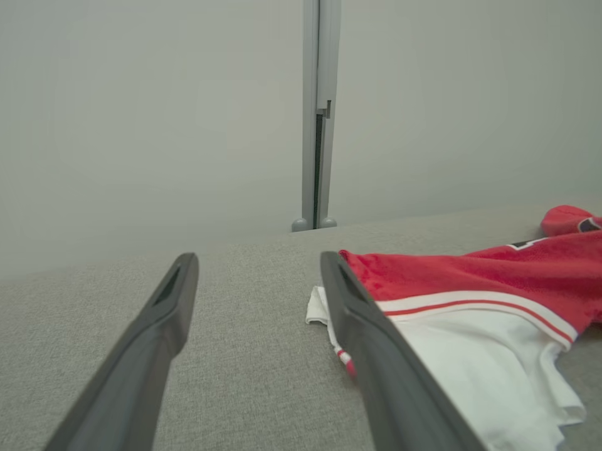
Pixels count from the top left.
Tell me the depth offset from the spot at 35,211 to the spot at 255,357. Roughly -36.1 centimeters.
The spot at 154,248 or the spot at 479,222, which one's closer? The spot at 479,222 is closer.
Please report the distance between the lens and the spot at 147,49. The depth is 53.1 centimeters.
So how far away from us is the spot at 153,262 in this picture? Roughly 35.9 centimeters from the viewpoint.
